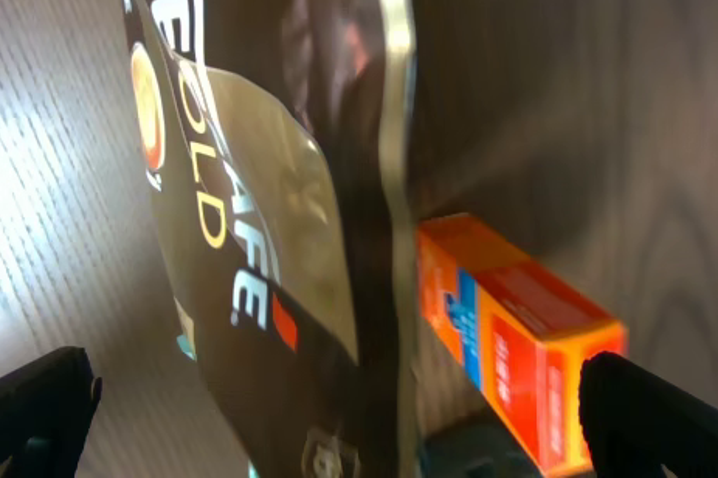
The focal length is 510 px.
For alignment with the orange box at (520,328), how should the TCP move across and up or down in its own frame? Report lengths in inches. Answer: The gripper should go 3.1 inches to the right and 2.7 inches down.
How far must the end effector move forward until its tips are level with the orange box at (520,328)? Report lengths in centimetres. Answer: About 9.6 centimetres, forward only.
